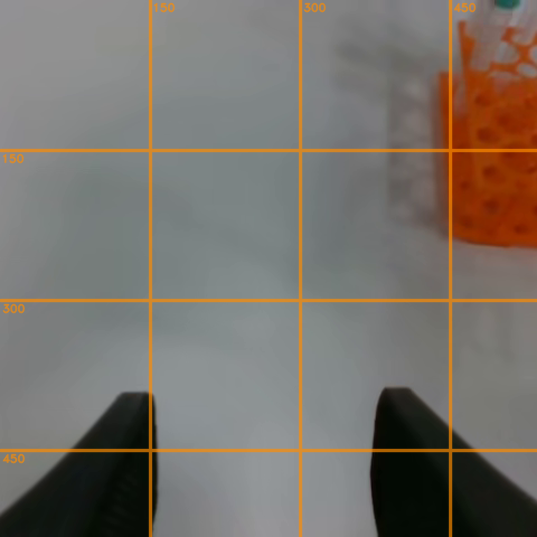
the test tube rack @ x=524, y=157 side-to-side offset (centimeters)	17 right
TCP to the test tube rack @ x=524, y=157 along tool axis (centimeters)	33
